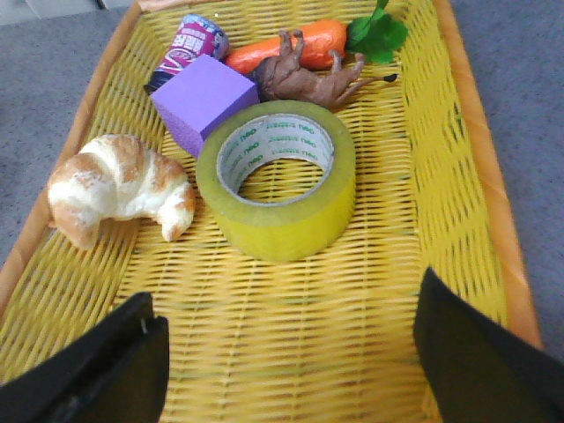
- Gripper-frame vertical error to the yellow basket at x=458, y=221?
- 29 mm down
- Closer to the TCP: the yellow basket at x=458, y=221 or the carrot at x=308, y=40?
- the yellow basket
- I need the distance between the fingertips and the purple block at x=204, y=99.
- approximately 243 mm
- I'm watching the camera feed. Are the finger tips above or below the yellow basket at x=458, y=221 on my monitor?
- below
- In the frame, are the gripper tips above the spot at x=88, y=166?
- no
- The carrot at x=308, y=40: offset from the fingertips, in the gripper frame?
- 20 mm right, 69 mm up and 303 mm forward
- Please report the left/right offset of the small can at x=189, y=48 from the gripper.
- 80 mm left
